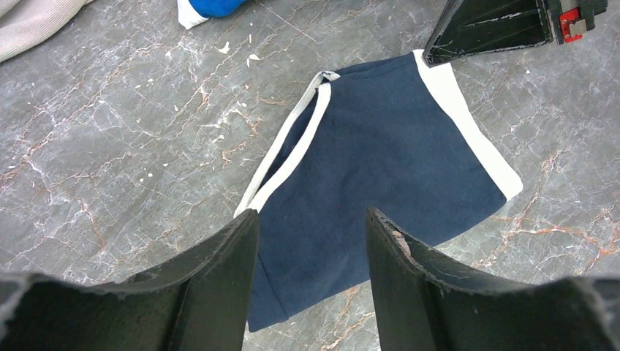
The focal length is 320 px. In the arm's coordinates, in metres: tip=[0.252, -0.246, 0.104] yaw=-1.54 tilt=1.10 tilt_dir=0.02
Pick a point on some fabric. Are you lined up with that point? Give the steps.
Fabric: at (33, 18)
Where the gripper would land if lowered straight down: (307, 226)
Gap right in the image ≈ -0.210 m
Gap up in the image ≈ 0.156 m
Image right, in the arm's axes = (cos(yaw), sin(yaw)) = (cos(-1.54), sin(-1.54)) = (0.031, -1.000)
Image up, in the arm's axes = (-sin(yaw), cos(yaw)) = (1.000, 0.031)
Move = gap right · image right + gap up · image up = -0.210 · (0.031, -1.000) + 0.156 · (1.000, 0.031) = (0.149, 0.215) m
Target = tip + move = (0.252, -0.246) + (0.149, 0.215) = (0.401, -0.031) m
Distance to move = √(0.149² + 0.215²) = 0.262 m
Lined up (within 0.02 m)? 0.262 ≥ 0.02, so no
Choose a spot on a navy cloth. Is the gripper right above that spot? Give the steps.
Navy cloth: at (390, 161)
Where the gripper would land if lowered straight down: (307, 226)
Gap right in the image ≈ 0.064 m
Gap up in the image ≈ 0.049 m
Image right, in the arm's axes = (cos(yaw), sin(yaw)) = (cos(-1.54), sin(-1.54)) = (0.031, -1.000)
Image up, in the arm's axes = (-sin(yaw), cos(yaw)) = (1.000, 0.031)
Move = gap right · image right + gap up · image up = 0.064 · (0.031, -1.000) + 0.049 · (1.000, 0.031) = (0.051, -0.062) m
Target = tip + move = (0.252, -0.246) + (0.051, -0.062) = (0.303, -0.308) m
Distance to move = √(0.051² + (-0.062)²) = 0.080 m
Lined up (within 0.02 m)? 0.080 ≥ 0.02, so no
